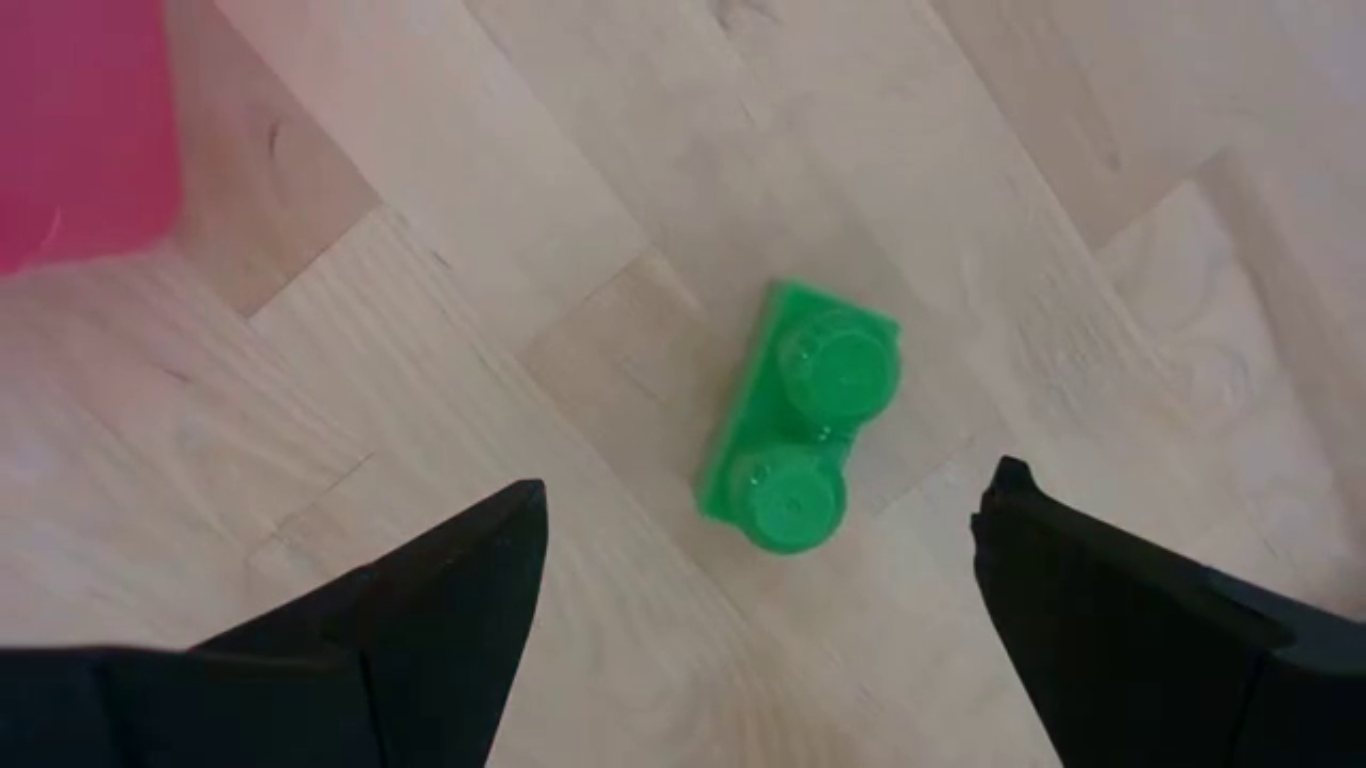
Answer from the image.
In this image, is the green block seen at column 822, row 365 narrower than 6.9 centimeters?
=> yes
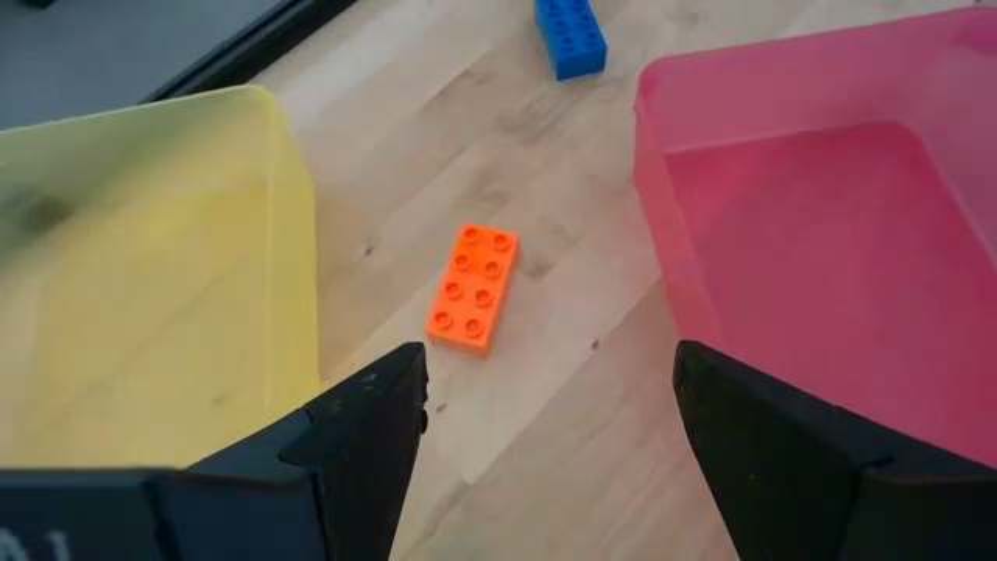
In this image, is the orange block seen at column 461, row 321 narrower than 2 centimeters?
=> no
